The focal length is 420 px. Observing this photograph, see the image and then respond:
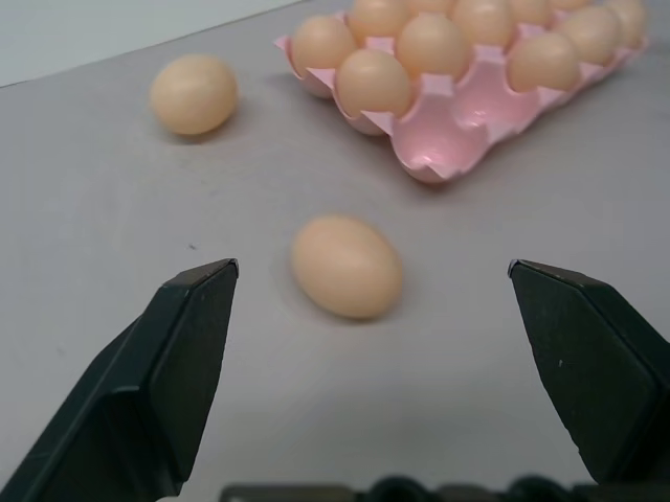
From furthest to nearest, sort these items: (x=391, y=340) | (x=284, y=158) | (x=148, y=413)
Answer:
(x=284, y=158), (x=391, y=340), (x=148, y=413)

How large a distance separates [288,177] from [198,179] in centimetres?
4.6

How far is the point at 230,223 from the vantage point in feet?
0.650

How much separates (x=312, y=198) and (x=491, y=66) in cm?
13.2

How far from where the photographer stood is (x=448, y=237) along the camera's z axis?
7.98 inches

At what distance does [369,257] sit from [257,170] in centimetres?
9.4

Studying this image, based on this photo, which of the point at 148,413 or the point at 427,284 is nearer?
the point at 148,413

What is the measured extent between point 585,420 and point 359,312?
0.315 feet

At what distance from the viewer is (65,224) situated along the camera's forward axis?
19.0 cm

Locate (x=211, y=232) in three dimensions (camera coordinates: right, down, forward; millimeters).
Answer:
(-58, -9, 194)

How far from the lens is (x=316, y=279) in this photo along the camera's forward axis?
0.525 feet

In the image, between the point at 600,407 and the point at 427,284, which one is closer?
the point at 600,407

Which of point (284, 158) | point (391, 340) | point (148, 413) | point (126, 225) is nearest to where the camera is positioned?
point (148, 413)

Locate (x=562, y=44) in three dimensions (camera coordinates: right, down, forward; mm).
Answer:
(126, -115, 224)

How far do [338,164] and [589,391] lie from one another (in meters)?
0.176

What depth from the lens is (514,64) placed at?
9.23 inches

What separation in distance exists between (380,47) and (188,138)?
0.121 metres

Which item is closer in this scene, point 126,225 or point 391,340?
point 391,340

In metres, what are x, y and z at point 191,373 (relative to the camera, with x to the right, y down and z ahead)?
(-0.025, 0.021, 0.072)

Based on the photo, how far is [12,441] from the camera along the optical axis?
0.449ft

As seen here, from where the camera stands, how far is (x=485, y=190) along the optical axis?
0.225 meters

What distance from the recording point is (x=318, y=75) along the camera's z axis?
0.734 ft

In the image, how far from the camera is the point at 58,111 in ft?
0.765
